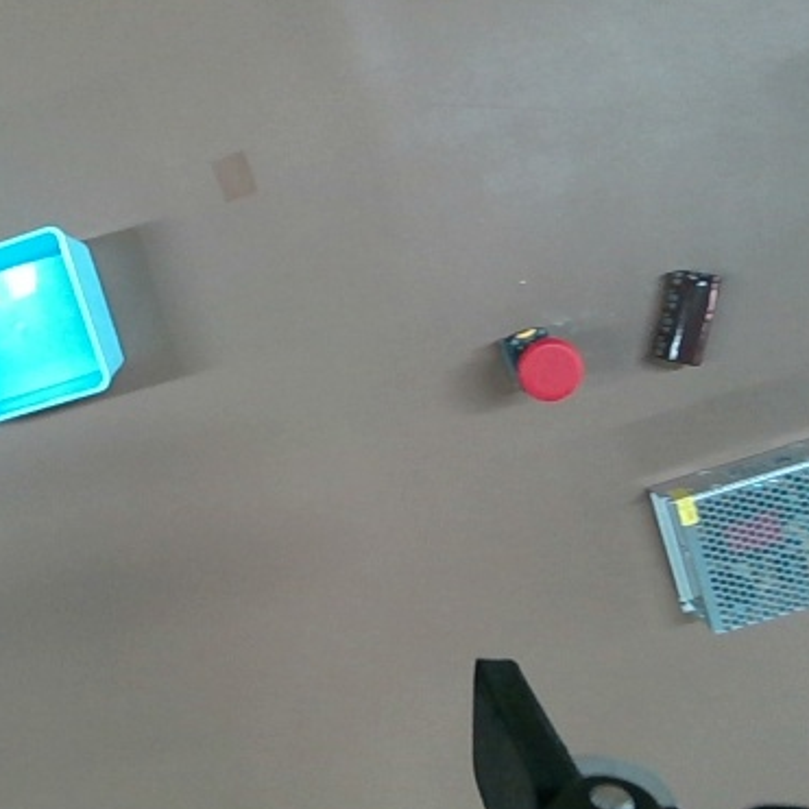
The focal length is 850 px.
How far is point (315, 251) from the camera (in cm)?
58.8
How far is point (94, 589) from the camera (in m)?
0.630
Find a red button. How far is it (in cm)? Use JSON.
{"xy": [548, 365], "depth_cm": 52.5}
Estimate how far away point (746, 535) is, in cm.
56.0
